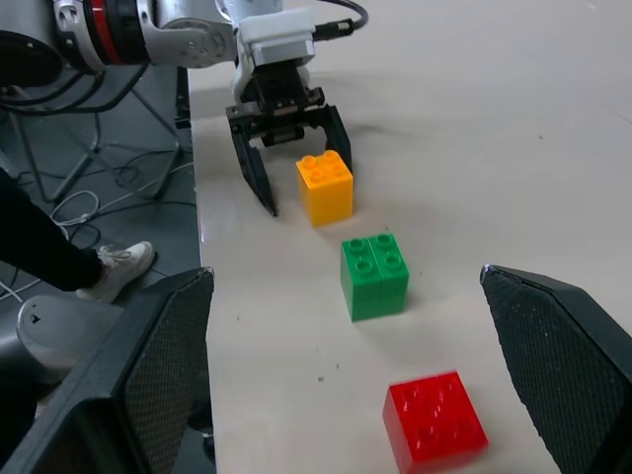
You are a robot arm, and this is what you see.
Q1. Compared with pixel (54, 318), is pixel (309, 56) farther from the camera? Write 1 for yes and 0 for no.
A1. 0

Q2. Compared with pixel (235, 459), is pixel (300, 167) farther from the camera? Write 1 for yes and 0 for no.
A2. 1

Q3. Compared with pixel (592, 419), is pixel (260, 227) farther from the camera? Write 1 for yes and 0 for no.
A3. 1

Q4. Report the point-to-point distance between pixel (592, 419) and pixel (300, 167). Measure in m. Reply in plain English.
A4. My estimate is 0.213 metres.

